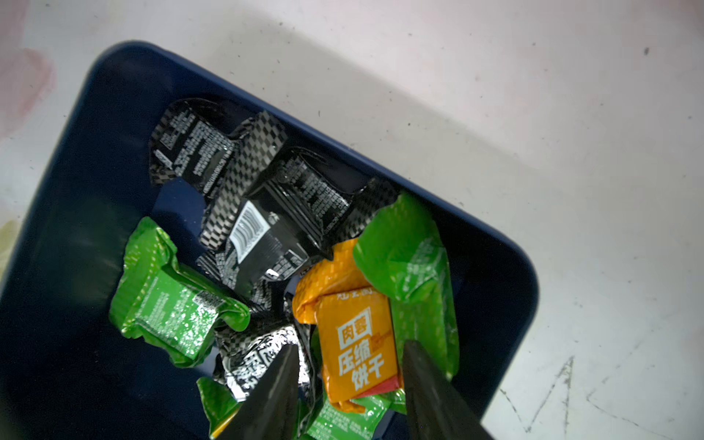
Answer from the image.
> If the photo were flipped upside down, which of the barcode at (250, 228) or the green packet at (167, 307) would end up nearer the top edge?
the green packet
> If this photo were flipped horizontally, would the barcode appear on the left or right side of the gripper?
right
